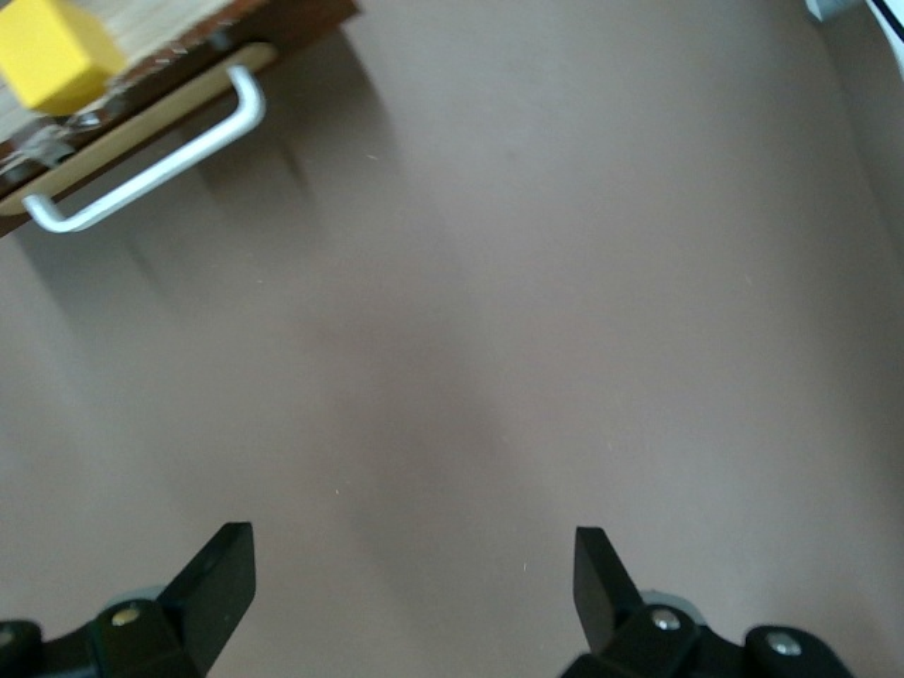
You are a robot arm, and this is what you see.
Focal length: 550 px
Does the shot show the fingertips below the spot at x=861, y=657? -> Nope.
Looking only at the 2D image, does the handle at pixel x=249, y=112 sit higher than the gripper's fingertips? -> Yep.
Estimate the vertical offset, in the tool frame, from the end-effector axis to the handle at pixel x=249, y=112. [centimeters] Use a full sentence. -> In the gripper's frame, the vertical correction needed to align with the handle at pixel x=249, y=112 is 17.9 centimeters up.
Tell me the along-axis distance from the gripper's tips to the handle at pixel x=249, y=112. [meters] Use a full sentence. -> The approach depth from the fingertips to the handle at pixel x=249, y=112 is about 0.192 meters.
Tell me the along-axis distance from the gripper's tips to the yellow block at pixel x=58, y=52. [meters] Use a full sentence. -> The approach depth from the fingertips to the yellow block at pixel x=58, y=52 is about 0.175 meters.
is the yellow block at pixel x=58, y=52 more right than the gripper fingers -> Nope
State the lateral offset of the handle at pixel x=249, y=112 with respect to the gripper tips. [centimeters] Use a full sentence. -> The left/right displacement of the handle at pixel x=249, y=112 relative to the tool tip is 11.4 centimeters to the left.
